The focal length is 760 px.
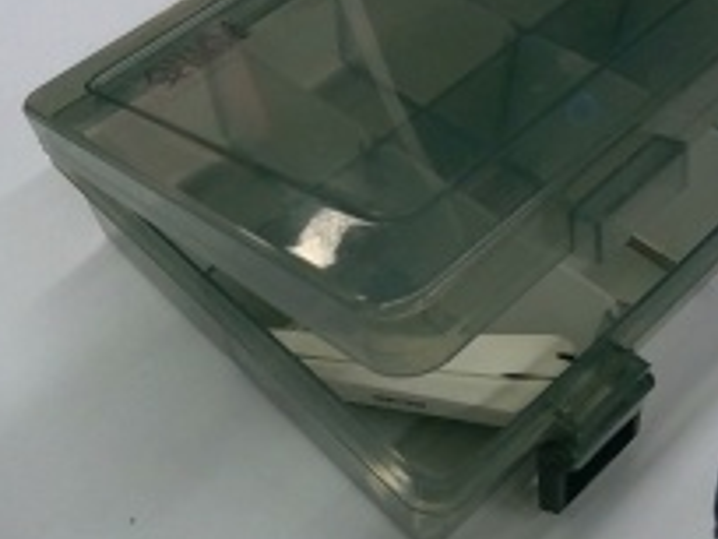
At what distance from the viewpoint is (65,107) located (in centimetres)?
18.8

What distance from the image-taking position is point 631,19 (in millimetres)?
202

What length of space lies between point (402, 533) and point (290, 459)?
0.03 m

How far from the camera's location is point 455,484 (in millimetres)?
128

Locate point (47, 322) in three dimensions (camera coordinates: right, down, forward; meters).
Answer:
(-0.085, 0.014, 0.200)

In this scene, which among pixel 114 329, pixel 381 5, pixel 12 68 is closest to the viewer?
pixel 114 329

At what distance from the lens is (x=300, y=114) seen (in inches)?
7.30

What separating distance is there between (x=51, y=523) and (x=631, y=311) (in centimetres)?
13.2

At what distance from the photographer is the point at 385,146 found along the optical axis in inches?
6.92

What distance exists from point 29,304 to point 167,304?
4.0 cm

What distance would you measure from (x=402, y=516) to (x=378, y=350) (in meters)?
0.04

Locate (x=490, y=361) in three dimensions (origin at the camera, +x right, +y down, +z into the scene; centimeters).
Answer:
(2.6, 1.8, 15.3)

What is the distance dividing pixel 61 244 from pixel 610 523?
16.2 centimetres

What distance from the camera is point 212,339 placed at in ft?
0.62

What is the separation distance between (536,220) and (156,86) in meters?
0.10

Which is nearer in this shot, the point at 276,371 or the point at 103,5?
the point at 276,371

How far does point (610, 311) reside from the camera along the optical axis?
0.486ft

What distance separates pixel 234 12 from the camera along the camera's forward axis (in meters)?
0.21

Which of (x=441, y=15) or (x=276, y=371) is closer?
(x=276, y=371)

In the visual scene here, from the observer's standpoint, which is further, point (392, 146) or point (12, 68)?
point (12, 68)

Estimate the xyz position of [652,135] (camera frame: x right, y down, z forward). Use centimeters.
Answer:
(6.1, -2.8, 17.0)

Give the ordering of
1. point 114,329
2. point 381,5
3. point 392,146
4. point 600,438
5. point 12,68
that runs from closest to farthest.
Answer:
1. point 600,438
2. point 392,146
3. point 114,329
4. point 381,5
5. point 12,68

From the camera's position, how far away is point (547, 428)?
138 mm
